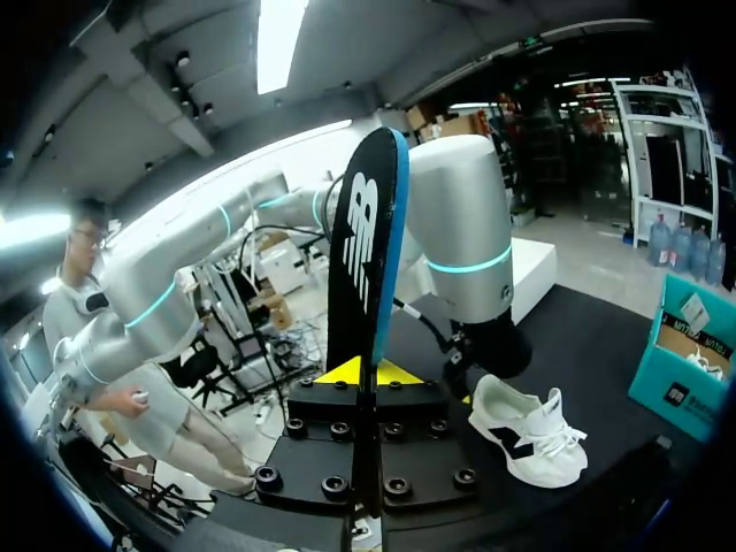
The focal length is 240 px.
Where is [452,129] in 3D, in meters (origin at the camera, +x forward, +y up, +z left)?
(3.121, 2.170, -1.261)

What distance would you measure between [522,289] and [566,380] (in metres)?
0.28

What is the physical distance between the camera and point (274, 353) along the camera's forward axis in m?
1.83

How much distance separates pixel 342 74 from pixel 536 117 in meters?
3.81

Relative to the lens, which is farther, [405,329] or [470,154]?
[405,329]

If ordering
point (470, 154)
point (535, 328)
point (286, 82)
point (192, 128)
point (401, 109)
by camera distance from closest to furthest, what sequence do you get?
1. point (470, 154)
2. point (535, 328)
3. point (286, 82)
4. point (192, 128)
5. point (401, 109)

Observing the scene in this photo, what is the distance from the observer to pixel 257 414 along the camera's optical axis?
152.8 centimetres

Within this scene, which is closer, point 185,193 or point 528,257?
point 528,257

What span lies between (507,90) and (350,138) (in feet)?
11.40

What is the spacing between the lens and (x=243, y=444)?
4.161 ft

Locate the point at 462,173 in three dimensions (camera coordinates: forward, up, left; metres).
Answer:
(0.180, 0.081, -0.077)

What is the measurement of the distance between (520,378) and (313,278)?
3836 millimetres

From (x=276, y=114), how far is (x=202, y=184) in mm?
2031

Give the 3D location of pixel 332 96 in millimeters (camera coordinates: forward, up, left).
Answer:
(4198, 3752, 793)

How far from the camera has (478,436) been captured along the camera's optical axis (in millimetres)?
365

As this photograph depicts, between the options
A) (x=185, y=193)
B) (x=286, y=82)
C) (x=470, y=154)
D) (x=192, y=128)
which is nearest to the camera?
(x=470, y=154)

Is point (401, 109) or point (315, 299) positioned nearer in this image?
point (315, 299)

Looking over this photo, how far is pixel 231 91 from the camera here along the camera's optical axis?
2.46 m

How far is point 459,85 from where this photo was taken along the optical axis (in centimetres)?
378.7

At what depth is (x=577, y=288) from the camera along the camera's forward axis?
154.0 cm

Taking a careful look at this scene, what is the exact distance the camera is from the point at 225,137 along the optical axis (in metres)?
3.69

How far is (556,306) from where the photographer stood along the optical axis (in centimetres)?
58.0

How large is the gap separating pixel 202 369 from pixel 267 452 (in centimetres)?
99.8
